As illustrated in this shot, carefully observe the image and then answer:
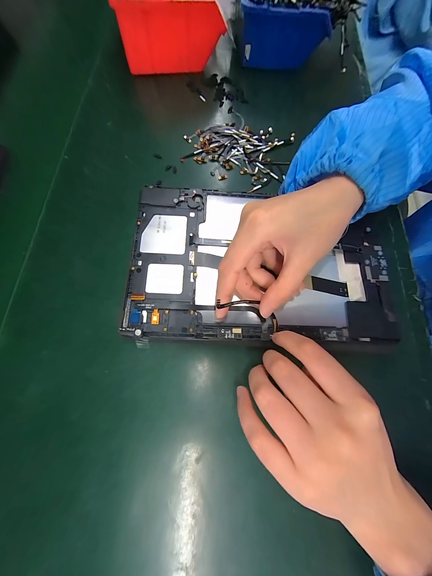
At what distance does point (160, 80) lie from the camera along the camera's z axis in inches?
11.20

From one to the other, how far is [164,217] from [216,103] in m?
0.202

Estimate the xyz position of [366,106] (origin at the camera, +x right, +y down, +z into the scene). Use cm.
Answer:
(13.6, -16.4, 18.6)

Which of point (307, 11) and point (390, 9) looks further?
point (390, 9)

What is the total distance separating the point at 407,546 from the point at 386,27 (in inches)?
35.42

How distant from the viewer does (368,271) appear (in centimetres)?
20.1

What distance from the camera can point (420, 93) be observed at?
191 millimetres

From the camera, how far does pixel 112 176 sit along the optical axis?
24.1cm

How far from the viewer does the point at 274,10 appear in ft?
0.791

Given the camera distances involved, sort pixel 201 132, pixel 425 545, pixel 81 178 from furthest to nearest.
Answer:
pixel 201 132 > pixel 81 178 > pixel 425 545

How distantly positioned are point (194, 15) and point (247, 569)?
1.706ft

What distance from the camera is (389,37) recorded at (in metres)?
0.501

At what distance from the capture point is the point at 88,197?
0.766ft

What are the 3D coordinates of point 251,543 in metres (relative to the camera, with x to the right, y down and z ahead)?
(0.025, 0.183, 0.148)

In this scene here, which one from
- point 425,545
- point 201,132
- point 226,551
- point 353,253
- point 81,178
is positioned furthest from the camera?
point 201,132

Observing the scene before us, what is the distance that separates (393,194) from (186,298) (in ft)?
0.621

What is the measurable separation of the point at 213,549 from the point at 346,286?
231 mm

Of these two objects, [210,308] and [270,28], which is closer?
[210,308]

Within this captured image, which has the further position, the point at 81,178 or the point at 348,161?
the point at 81,178

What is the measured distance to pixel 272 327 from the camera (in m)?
0.179

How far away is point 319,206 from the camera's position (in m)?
0.146

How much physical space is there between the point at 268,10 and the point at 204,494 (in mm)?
491

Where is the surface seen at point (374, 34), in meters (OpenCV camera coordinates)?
(0.384, -0.615, 0.500)
